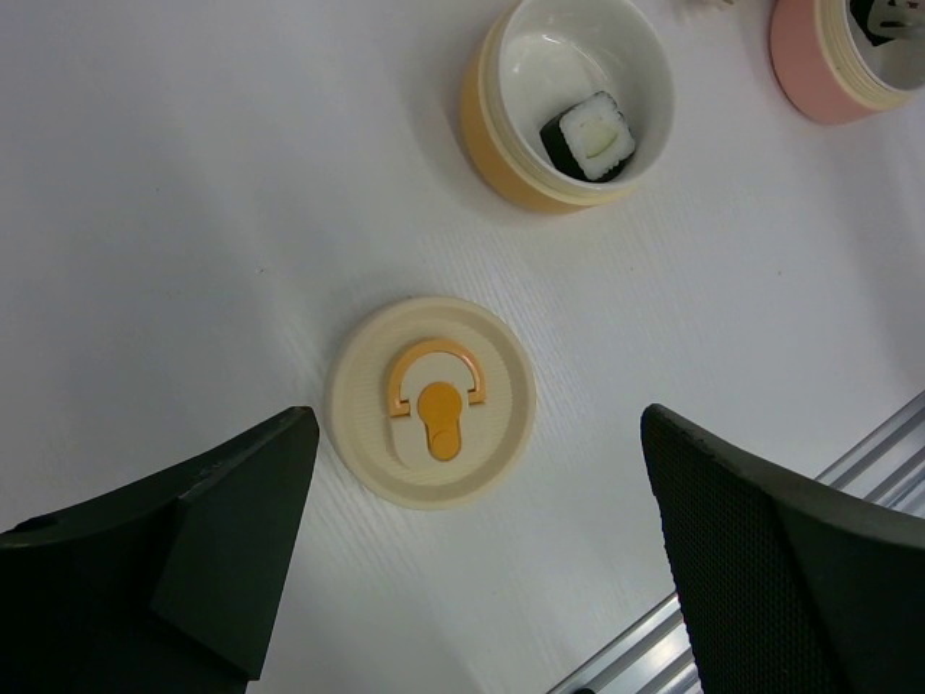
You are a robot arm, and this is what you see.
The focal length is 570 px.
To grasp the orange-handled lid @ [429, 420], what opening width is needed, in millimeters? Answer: Width-wise, the orange-handled lid @ [429, 420] comes in at 115 mm.
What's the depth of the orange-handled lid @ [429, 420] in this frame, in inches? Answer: From the viewpoint of this photo, the orange-handled lid @ [429, 420] is 11.8 in away.
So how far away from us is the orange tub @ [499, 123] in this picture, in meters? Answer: The orange tub @ [499, 123] is at a depth of 0.281 m.
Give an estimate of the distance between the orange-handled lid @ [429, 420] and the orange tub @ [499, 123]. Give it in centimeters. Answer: distance from the orange-handled lid @ [429, 420] to the orange tub @ [499, 123] is roughly 15.6 cm
